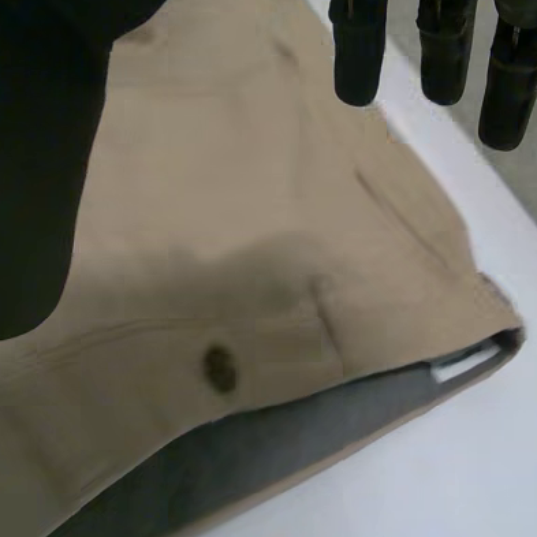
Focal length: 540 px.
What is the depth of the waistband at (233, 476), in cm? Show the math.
Actual span: about 3.6 cm
Opposite edges: (206, 425), (249, 507)
Span in the image = sqrt((249 - 206)^2 + (507 - 425)^2) = 93 px
Depth = focal length * actual span / span in the image = 540 * 3.6 / 93 = 20.9 cm
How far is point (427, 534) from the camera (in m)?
0.256
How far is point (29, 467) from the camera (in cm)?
16.1
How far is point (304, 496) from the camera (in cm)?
22.6
